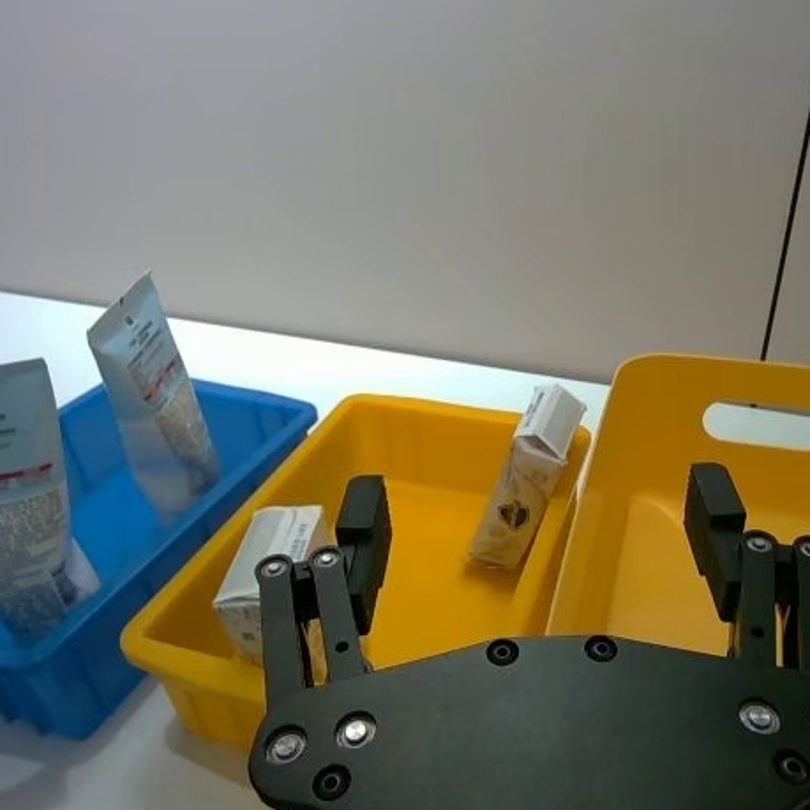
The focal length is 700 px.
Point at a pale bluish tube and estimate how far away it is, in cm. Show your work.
Position in the image: (154, 378)
Edge pixels: (113, 412), (193, 384)
Apparent span = sqrt((193 - 113)^2 + (412 - 384)^2) = 85 px
Real span: about 5.1 cm
Distance from the camera = focal length * real span / apparent span = 700 * 5.1 / 85 = 42.0 cm
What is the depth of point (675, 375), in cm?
45.7
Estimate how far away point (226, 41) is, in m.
0.576
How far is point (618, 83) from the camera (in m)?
0.488
